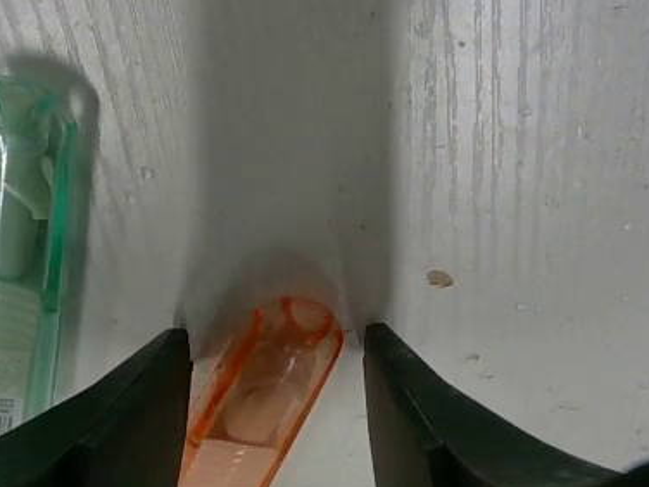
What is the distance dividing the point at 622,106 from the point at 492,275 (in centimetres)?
4.1

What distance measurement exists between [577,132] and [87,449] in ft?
0.315

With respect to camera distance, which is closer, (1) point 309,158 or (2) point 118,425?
(2) point 118,425

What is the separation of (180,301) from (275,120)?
0.151 ft

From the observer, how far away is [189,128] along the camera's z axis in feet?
0.396

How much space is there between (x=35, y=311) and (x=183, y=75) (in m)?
0.055

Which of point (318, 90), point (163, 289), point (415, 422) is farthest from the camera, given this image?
point (163, 289)

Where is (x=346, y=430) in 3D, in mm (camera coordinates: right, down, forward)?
(5, 46, 167)

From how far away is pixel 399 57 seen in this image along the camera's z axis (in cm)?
11.5

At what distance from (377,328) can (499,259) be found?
0.028m

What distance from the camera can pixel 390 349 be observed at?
0.125 metres

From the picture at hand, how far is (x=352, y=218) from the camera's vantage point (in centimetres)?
13.2

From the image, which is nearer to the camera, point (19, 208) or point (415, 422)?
point (415, 422)

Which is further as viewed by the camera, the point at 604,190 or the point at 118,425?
the point at 604,190

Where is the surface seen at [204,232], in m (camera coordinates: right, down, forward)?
(-0.024, -0.002, 0.133)

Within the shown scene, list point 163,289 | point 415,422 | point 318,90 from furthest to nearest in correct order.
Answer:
point 163,289 → point 318,90 → point 415,422

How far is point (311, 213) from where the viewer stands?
131 millimetres

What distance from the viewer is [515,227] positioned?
13.4cm

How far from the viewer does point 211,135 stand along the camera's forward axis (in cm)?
12.2

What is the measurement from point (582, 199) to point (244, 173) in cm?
6.4

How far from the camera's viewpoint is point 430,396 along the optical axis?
100 mm

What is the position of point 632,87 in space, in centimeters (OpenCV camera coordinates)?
(5.3, -2.7, 11.9)

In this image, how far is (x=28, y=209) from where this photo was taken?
0.119 metres
